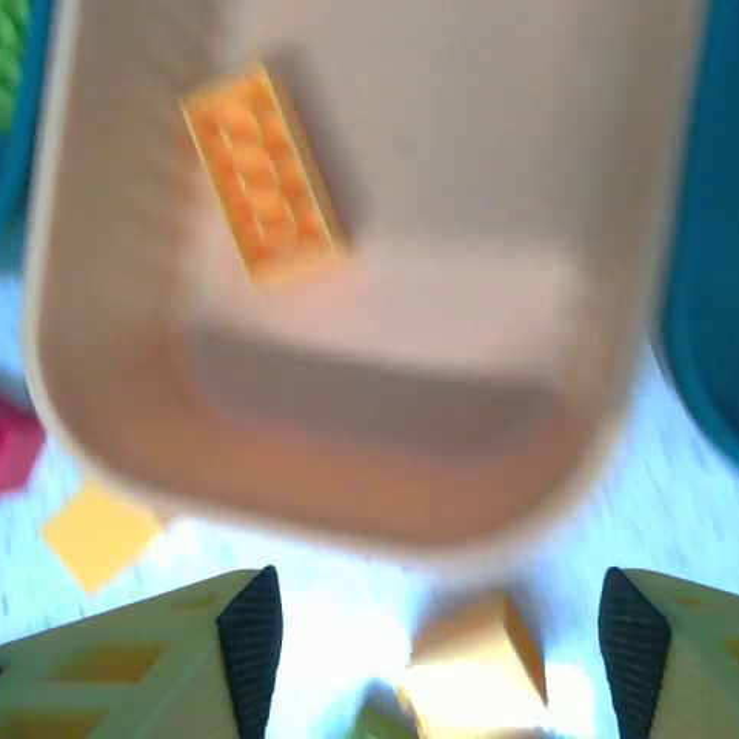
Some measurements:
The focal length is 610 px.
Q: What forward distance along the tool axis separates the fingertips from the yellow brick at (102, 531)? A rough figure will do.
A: 0.09 m
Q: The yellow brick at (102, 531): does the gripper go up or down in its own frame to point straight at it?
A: down
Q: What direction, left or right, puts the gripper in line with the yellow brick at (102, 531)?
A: left
